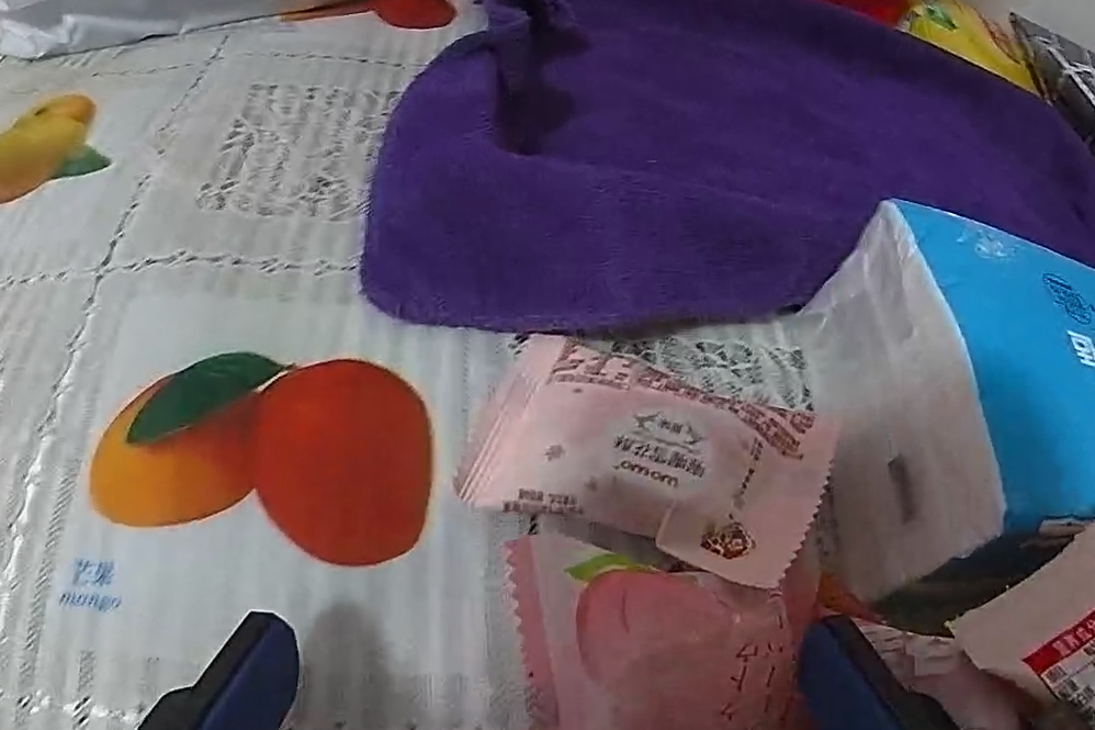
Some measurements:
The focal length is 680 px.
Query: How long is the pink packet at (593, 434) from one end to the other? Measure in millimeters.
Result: roughly 77mm
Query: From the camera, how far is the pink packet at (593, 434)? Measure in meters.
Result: roughly 0.139m
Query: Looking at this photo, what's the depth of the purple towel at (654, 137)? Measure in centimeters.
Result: roughly 22.6cm
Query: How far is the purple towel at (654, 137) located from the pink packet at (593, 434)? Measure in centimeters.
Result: roughly 14.1cm
